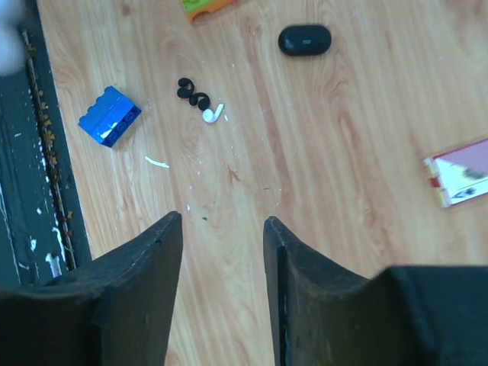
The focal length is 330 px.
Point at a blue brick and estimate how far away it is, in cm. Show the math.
Position in the image: (113, 112)
Edge pixels: (92, 136), (126, 97)
Apparent span = sqrt((126 - 92)^2 + (136 - 97)^2) = 52 px
Real span: about 6.3 cm
Depth = focal length * real span / apparent span = 330 * 6.3 / 52 = 40.0 cm
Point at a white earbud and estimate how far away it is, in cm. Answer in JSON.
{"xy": [210, 116], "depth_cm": 41.7}
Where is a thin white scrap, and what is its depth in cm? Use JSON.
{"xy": [156, 163], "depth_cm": 42.5}
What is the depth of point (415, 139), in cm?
42.0
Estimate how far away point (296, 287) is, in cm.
8.1
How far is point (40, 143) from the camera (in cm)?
42.9
